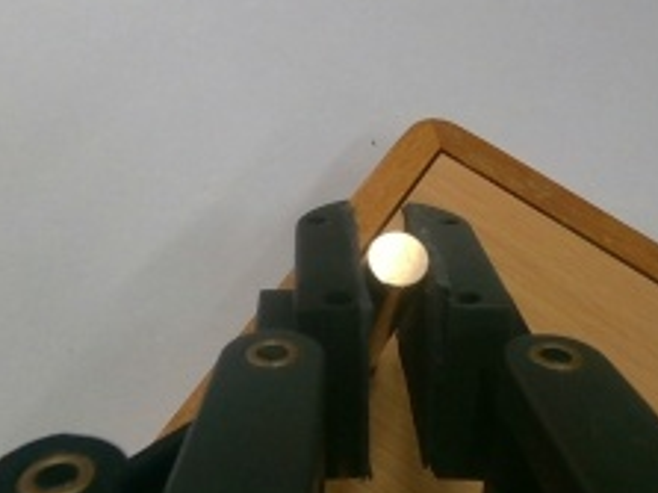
Check if point (576, 429) is closer to camera than point (476, 370). Answer yes or no.
Yes.
Check if point (326, 293) is closer to camera than point (638, 190). Answer yes or no.
Yes.
Check if point (252, 417) is closer to camera than point (305, 278). Answer yes or no.
Yes.
From the camera, how far is point (228, 323)? I need it in centimeters.
14 centimetres.
